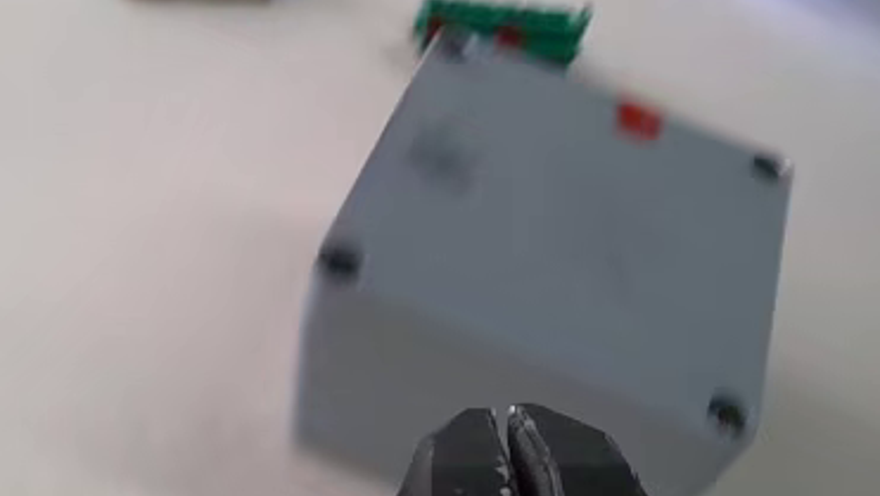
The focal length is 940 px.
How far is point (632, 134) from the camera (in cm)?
18.7
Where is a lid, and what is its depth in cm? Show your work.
Location: (594, 191)
Endpoints: (376, 148), (773, 307)
Span in pixels = sqrt((773 - 376)**2 + (307 - 148)**2) = 428 px
Actual span ~ 7.7 cm
Distance from the camera = focal length * actual span / span in pixels = 940 * 7.7 / 428 = 16.9 cm
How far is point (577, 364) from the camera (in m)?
0.153
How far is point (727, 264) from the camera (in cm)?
17.2
